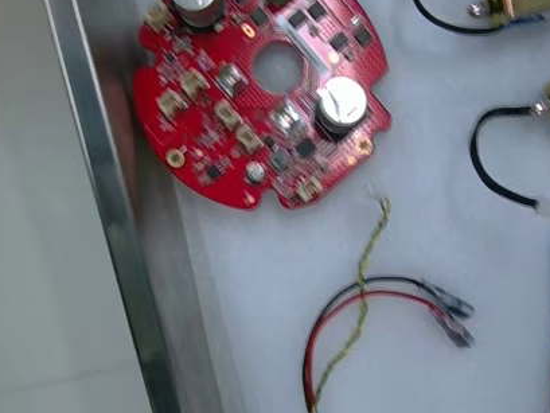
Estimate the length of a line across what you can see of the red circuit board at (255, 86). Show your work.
Actual size ≈ 9.1 cm
Edge pixels: (167, 164), (355, 0)
Size in pixels = √((355 − 167)² + (164 − 0)²) = 249 px
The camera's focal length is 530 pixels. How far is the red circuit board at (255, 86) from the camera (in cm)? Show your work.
Depth = focal length × actual size / size in pixels = 530 × 9.1 / 249 = 19.4 cm
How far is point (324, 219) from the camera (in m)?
0.207
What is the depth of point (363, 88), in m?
0.193
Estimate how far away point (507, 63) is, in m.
0.194
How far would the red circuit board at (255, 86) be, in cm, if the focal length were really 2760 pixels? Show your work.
Depth = focal length × actual size / size in pixels = 2760 × 9.1 / 249 = 100.9 cm
